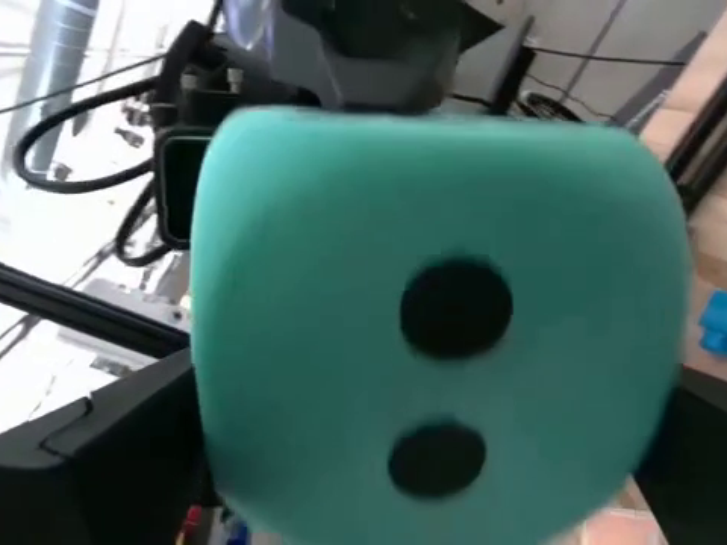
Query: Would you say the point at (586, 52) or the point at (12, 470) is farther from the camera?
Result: The point at (586, 52).
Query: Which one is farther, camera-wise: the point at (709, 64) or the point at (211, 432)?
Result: The point at (709, 64).
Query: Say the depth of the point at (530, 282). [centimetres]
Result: About 7.0 cm.
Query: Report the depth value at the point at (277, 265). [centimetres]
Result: About 6.7 cm.
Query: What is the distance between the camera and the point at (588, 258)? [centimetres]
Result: About 6.9 cm.
